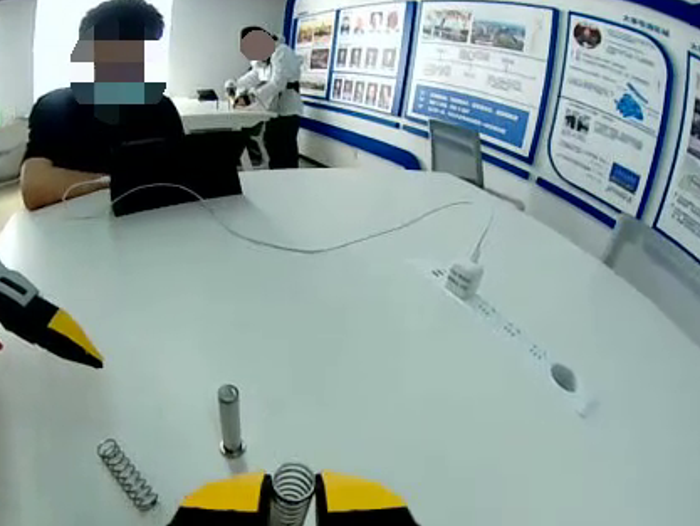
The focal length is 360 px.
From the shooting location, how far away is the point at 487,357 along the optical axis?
32.7 centimetres

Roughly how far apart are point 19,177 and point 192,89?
2.251 m

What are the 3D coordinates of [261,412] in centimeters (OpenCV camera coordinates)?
(-6.0, 10.3, 22.4)

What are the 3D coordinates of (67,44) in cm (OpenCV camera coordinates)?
(-274.6, -246.7, 228.1)

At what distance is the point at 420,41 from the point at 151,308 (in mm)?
2838

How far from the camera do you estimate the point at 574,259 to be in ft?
2.209

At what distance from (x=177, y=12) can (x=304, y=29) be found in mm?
1489

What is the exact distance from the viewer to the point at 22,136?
239.7 centimetres

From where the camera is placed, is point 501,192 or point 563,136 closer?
point 563,136

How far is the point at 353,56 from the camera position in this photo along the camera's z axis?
3.014 meters

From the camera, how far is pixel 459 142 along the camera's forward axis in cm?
188.1

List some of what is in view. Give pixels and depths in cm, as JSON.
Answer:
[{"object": "spring", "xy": [292, 499], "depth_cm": 10.0}]

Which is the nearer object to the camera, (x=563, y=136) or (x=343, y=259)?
(x=343, y=259)

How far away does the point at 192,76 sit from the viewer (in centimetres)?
339.6

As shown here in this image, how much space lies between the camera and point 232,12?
10.774ft

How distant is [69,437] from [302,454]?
16.3cm

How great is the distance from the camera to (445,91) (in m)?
2.325

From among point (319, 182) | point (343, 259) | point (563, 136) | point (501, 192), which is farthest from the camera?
point (501, 192)
